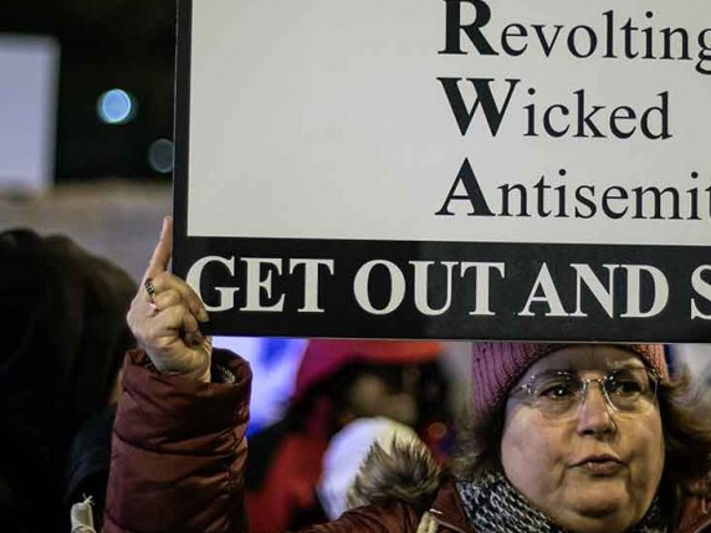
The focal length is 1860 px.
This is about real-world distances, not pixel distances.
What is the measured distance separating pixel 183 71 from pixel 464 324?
0.58 meters

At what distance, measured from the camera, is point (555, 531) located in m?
2.96

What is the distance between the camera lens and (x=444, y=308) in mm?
2866

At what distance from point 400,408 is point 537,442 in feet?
14.1

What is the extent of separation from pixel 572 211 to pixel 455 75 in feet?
0.92

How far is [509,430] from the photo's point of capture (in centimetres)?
310

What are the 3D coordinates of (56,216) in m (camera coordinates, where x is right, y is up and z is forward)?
(-1.97, 0.33, 12.33)

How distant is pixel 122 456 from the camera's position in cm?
274

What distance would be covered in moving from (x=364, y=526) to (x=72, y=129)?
1217 cm

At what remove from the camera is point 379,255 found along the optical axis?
9.44 feet

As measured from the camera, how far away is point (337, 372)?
7.28m

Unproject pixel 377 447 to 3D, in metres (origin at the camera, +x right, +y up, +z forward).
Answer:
(0.04, -0.31, 3.24)

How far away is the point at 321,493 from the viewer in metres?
6.24

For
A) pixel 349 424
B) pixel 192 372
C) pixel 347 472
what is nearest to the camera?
pixel 192 372

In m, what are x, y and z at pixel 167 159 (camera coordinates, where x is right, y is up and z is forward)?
(-1.59, 0.90, 15.70)

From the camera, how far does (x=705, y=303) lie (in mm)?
2897

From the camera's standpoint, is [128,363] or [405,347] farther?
[405,347]

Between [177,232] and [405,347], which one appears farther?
[405,347]

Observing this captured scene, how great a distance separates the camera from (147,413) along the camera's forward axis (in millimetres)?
2698

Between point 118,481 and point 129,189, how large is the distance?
1134cm

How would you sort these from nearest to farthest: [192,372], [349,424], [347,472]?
[192,372] → [347,472] → [349,424]

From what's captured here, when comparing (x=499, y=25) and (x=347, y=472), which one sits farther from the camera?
(x=347, y=472)

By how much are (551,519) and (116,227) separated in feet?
32.3
